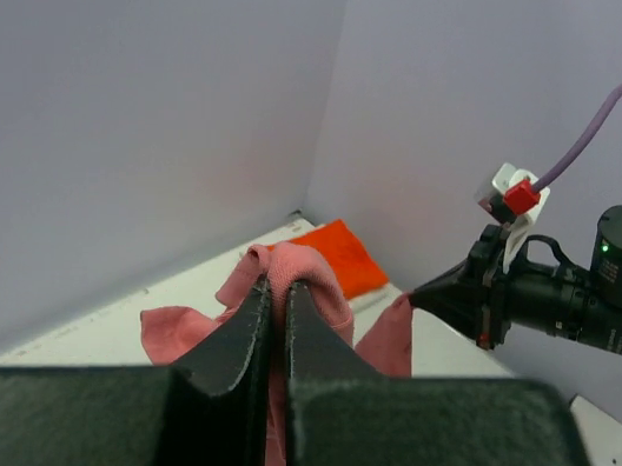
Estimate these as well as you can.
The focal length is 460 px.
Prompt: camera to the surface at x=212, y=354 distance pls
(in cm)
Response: Roughly 8.3 cm.

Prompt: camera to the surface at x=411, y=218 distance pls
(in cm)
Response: Roughly 100.5 cm.

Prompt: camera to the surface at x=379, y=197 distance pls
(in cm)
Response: Roughly 104.5 cm.

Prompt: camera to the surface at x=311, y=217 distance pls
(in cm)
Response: Roughly 121.9 cm.

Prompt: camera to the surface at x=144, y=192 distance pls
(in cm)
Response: Roughly 79.9 cm.

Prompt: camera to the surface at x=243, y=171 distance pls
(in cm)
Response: Roughly 96.5 cm.

